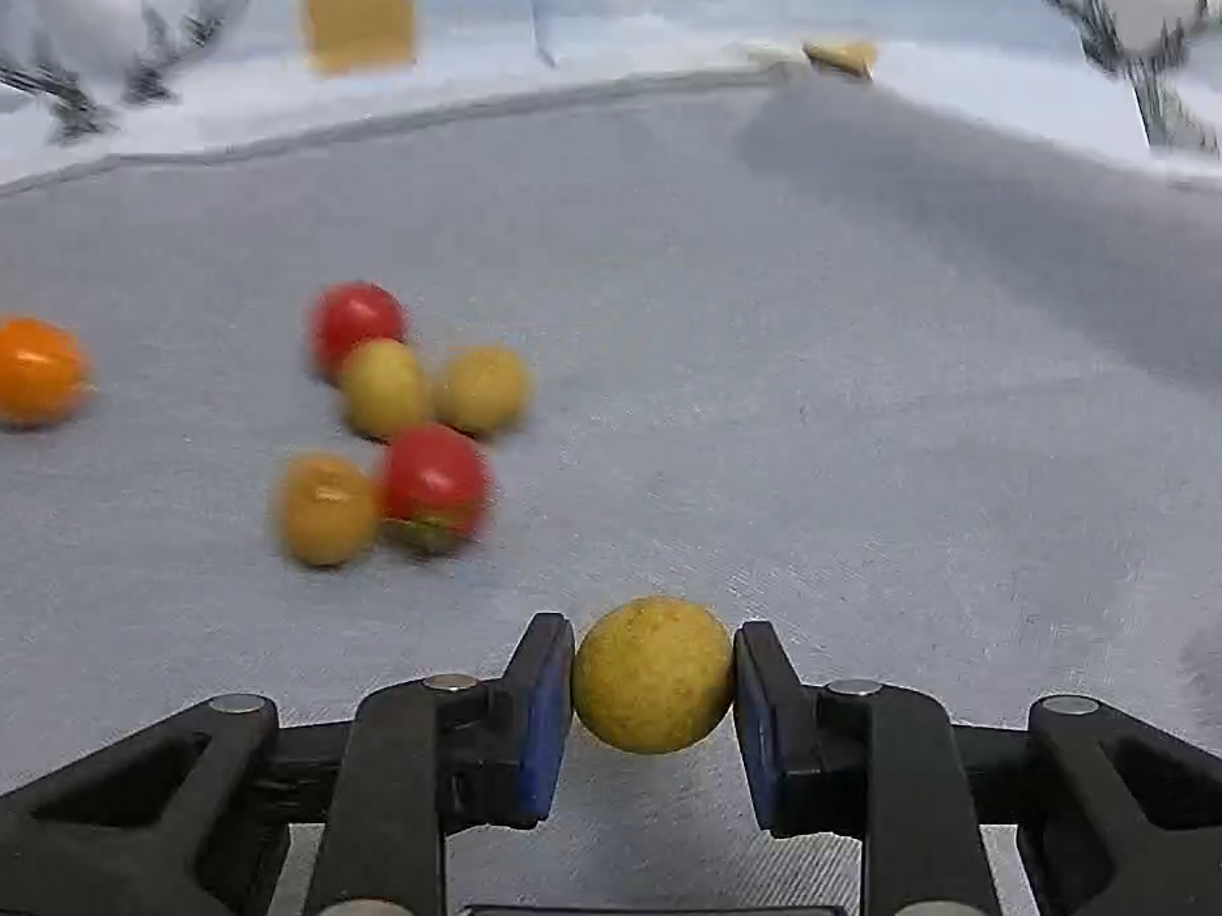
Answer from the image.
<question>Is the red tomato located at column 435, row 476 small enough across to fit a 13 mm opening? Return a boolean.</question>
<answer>False</answer>
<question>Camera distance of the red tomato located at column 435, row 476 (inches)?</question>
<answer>9 in.</answer>
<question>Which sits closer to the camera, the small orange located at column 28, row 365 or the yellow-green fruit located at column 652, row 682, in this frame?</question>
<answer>The yellow-green fruit.</answer>
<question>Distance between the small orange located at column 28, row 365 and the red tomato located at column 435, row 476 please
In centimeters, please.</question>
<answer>15 cm.</answer>
